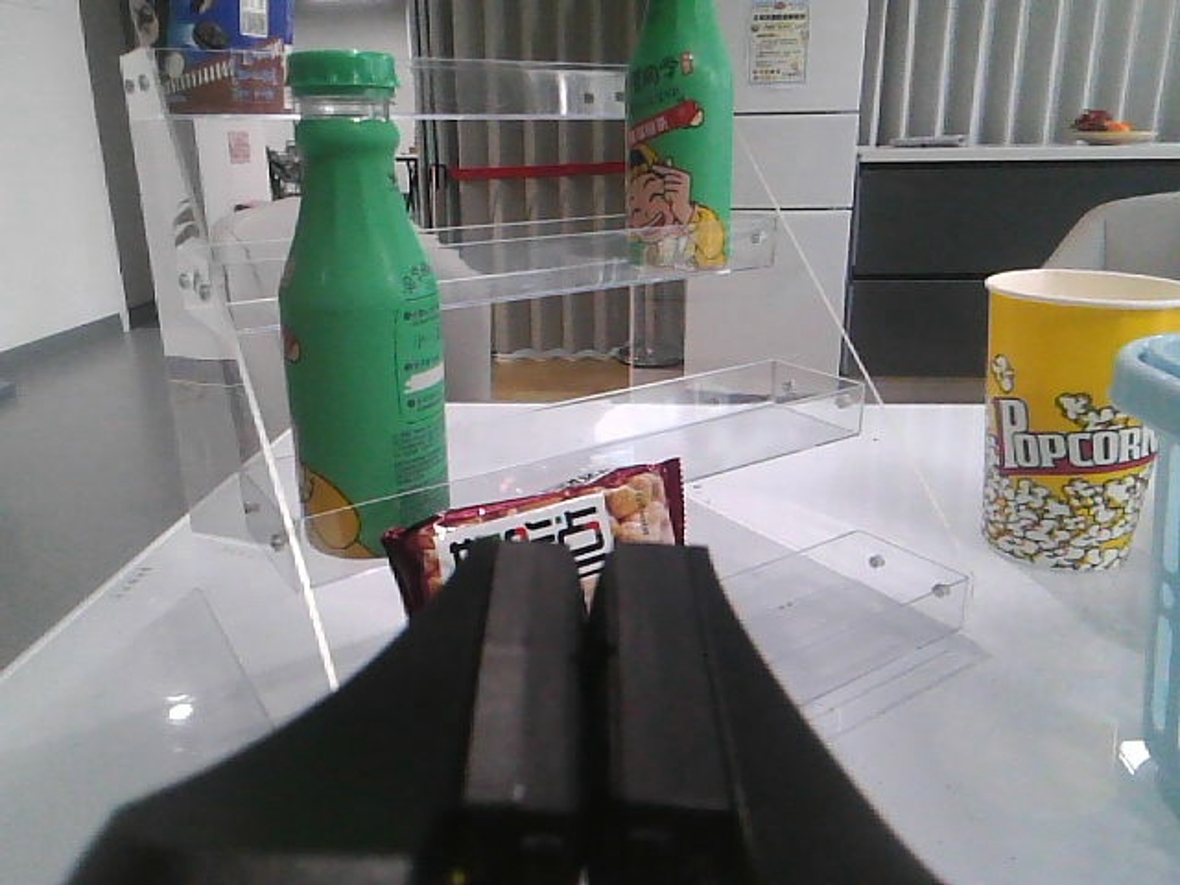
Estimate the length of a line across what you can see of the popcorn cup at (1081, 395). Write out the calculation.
Real size ≈ 19.5 cm
Edges: (1080, 570), (1082, 271)
Size in pixels = √((1082 - 1080)² + (570 - 271)²) = 299 px
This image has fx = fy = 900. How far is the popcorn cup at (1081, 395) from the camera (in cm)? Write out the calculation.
Distance = focal length × real size / size in pixels = 900 × 19.5 / 299 = 58.7 cm
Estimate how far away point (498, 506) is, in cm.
37.2
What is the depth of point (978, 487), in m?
0.716
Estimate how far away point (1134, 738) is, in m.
0.421
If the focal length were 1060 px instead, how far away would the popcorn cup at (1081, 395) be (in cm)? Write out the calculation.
Distance = focal length × real size / size in pixels = 1060 × 19.5 / 299 = 69.1 cm
